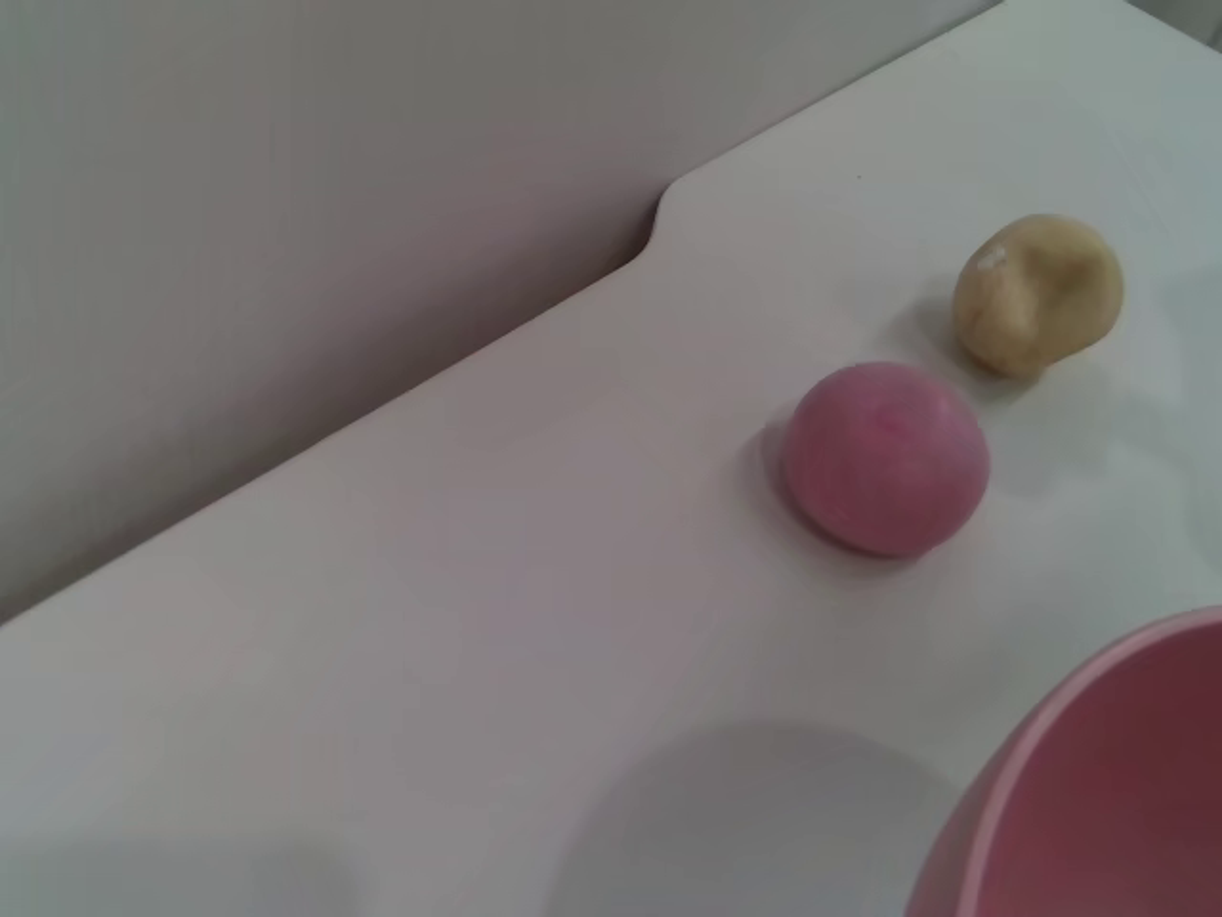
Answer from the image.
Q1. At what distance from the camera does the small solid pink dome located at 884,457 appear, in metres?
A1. 0.357 metres.

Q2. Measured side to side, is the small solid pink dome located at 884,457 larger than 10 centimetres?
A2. No.

